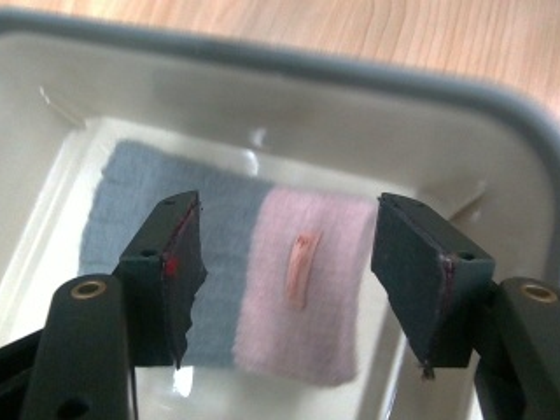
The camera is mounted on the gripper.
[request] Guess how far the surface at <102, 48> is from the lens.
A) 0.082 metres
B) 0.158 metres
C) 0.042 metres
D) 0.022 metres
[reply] B
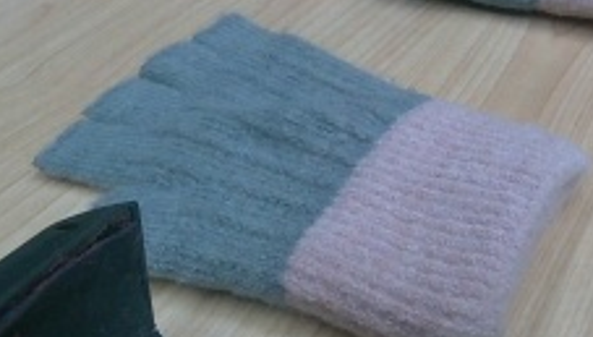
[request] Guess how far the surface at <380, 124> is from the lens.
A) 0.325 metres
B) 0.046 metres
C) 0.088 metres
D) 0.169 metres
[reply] D
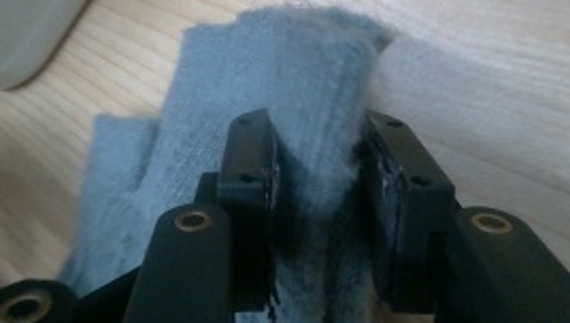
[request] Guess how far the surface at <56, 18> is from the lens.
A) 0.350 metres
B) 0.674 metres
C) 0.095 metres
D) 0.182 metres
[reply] D
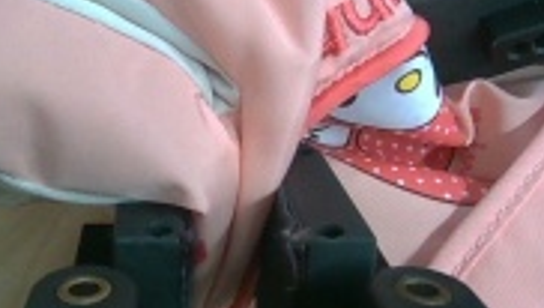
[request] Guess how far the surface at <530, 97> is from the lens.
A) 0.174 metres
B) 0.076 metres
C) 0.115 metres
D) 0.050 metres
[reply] C
